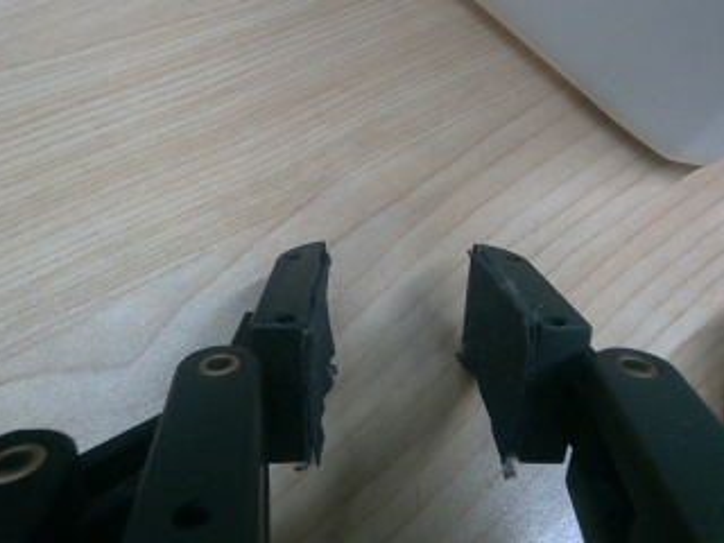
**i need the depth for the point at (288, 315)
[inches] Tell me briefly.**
From where the picture was taken, the point at (288, 315) is about 2.9 in away.

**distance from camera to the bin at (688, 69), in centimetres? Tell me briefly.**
Looking through the camera, the bin at (688, 69) is about 11.4 cm away.

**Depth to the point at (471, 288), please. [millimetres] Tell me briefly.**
The z-distance from the camera to the point at (471, 288) is 93 mm.

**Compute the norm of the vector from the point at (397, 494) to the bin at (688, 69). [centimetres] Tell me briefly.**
The distance from the point at (397, 494) to the bin at (688, 69) is 11.5 cm.

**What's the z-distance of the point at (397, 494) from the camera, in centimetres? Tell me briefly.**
From the viewpoint of this photo, the point at (397, 494) is 9.6 cm away.

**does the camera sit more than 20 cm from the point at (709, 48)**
no

